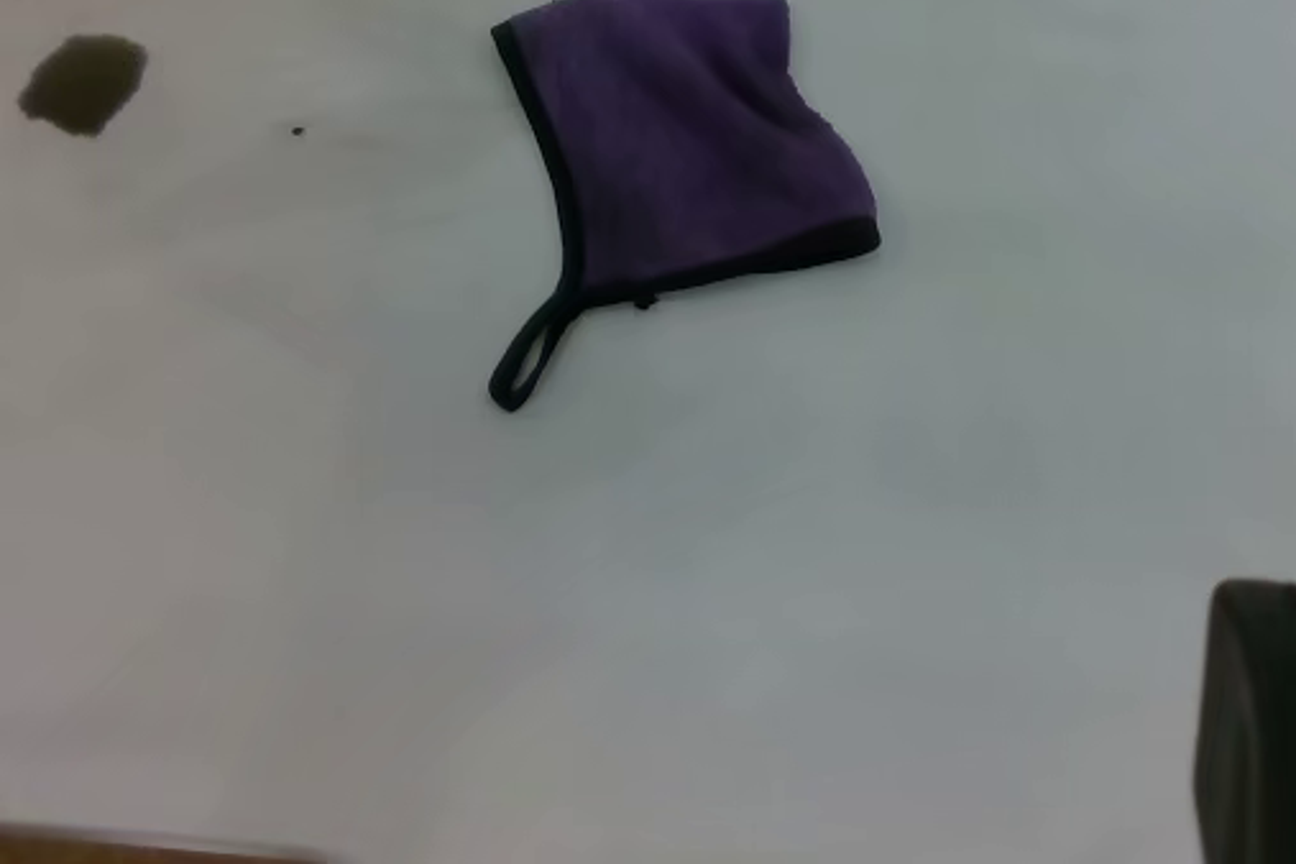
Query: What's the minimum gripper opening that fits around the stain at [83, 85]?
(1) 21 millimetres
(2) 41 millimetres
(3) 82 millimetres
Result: 2
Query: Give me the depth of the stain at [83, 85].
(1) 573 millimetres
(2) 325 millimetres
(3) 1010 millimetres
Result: 1
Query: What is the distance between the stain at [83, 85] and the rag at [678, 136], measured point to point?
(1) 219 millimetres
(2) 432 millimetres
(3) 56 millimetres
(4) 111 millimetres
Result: 1
